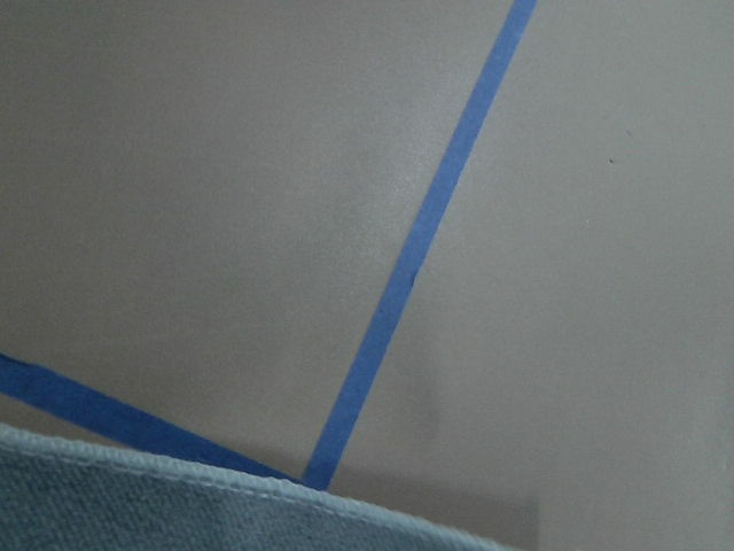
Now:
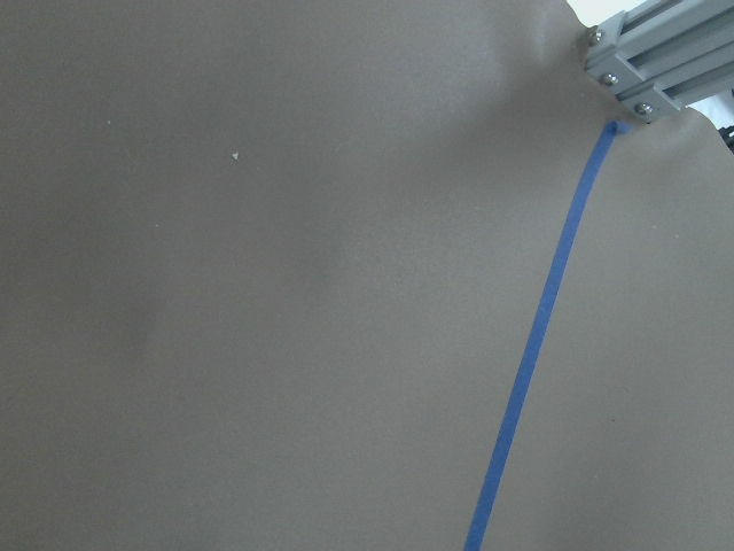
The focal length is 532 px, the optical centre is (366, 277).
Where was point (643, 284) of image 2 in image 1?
[651, 20]
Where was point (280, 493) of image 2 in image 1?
[135, 85]
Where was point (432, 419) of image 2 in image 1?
[370, 72]
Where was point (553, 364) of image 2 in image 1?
[536, 67]
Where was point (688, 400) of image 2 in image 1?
[702, 175]
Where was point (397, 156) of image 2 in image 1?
out of view
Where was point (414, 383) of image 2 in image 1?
[348, 18]
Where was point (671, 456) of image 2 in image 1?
[680, 234]
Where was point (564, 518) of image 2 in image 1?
[543, 261]
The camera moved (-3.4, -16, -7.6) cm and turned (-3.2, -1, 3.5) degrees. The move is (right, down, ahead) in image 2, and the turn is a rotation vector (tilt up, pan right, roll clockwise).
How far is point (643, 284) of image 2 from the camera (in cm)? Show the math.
Same point in image 1: (651, 20)
Lens distortion: small
Without the rotation = (651, 20) rotated by (3.2, 1, -3.5) degrees = (654, -39)
Disparity in y = -39 − 284 = -323 px
Pixels from centre = -39 − 277 = -316 px
Depth = (focal length × move down − pixels from centre × move ahead) ÷ disparity = (532 × (-16) − (-316) × (-7.6)) ÷ (-323) = (-8512 − 2401.6) ÷ (-323) = -10913.6 ÷ (-323) = 33.8 cm
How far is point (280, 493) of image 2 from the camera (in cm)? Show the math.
Same point in image 1: (135, 85)
Lens distortion: small
Without the rotation = (135, 85) rotated by (3.2, 1, -3.5) degrees = (129, 67)
Disparity in y = 67 − 493 = -426 px
Pixels from centre = 67 − 277 = -210 px
Depth = (focal length × move down − pixels from centre × move ahead) ÷ disparity = (532 × (-16) − (-210) × (-7.6)) ÷ (-426) = (-8512 − 1596) ÷ (-426) = -10108 ÷ (-426) = 23.7 cm
